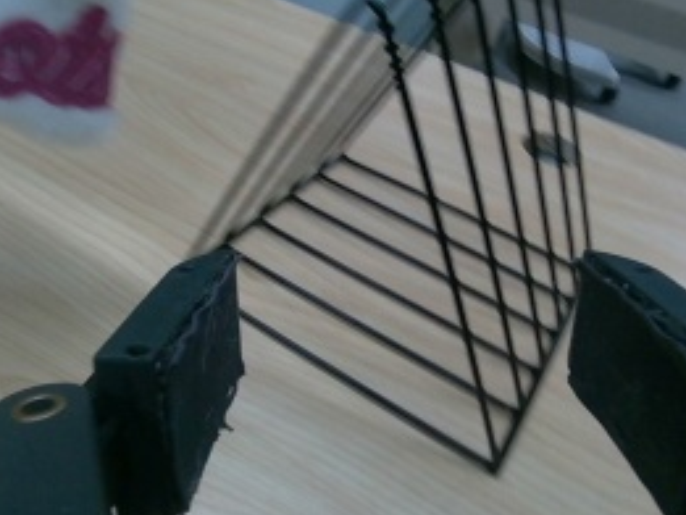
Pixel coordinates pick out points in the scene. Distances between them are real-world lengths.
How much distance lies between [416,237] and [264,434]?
161mm

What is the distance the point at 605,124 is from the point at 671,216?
0.410ft

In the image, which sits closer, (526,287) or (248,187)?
(526,287)

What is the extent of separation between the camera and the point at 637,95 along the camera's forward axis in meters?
1.84

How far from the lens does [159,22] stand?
1.780ft

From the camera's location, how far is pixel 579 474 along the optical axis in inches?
10.07

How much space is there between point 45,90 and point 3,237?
0.12 meters

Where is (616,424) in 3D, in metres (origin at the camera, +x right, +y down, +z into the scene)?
(0.041, 0.025, 0.085)

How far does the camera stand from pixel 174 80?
18.50 inches

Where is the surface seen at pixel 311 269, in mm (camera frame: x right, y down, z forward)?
(-18, 7, 332)

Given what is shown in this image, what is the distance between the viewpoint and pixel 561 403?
0.28m

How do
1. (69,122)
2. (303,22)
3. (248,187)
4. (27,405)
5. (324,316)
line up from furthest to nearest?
(303,22) → (248,187) → (324,316) → (69,122) → (27,405)

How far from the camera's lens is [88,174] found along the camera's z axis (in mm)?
371

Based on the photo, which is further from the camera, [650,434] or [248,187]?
[248,187]

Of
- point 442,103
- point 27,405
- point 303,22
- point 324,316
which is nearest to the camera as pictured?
point 27,405

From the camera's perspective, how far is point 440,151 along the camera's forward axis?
0.44 m

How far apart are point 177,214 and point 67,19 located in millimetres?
143

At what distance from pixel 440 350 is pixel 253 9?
17.49 inches

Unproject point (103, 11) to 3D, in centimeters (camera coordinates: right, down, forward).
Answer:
(-9.7, -10.0, 23.2)

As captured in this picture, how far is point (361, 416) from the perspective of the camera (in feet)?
0.87

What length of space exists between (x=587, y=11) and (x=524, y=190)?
1.12 metres

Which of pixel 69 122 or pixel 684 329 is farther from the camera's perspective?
pixel 69 122

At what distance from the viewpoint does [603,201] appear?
1.352ft
